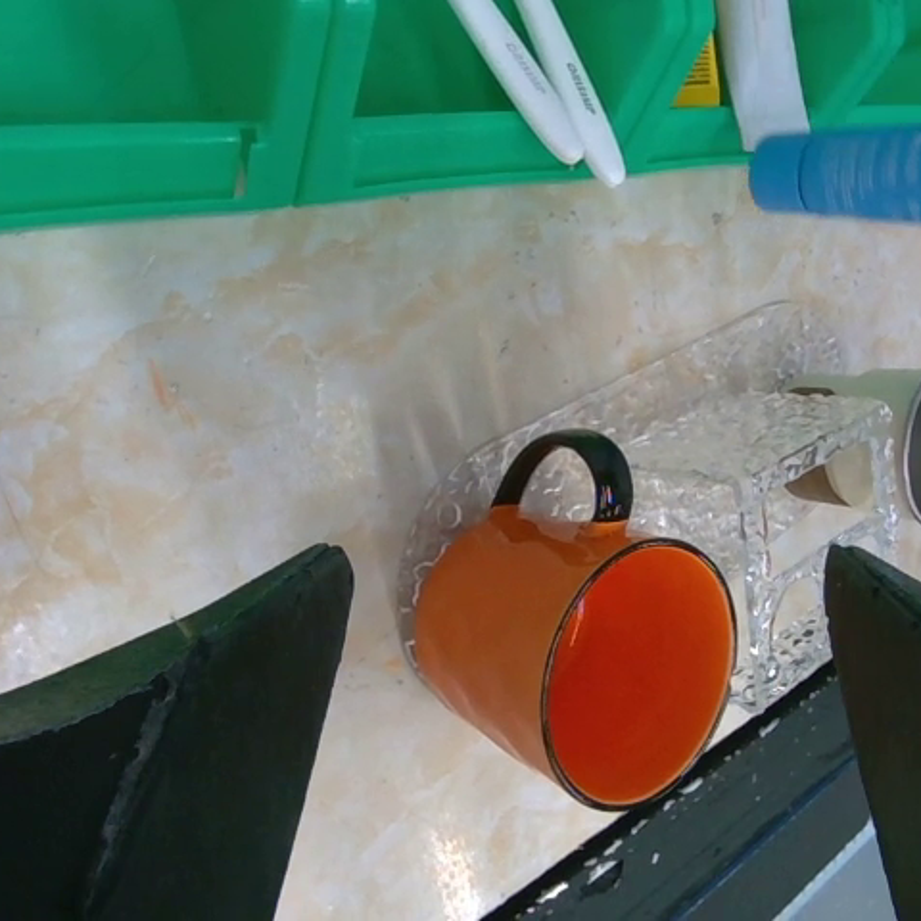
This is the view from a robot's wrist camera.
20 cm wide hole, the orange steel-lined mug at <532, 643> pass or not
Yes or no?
yes
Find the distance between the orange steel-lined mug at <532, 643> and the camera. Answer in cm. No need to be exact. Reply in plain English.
The distance from the camera to the orange steel-lined mug at <532, 643> is 25 cm.
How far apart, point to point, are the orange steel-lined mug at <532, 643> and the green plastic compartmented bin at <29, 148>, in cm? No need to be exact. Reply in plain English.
The distance of the orange steel-lined mug at <532, 643> from the green plastic compartmented bin at <29, 148> is about 18 cm.
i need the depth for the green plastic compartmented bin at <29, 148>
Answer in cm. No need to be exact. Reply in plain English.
In camera coordinates, the green plastic compartmented bin at <29, 148> has a depth of 18 cm.
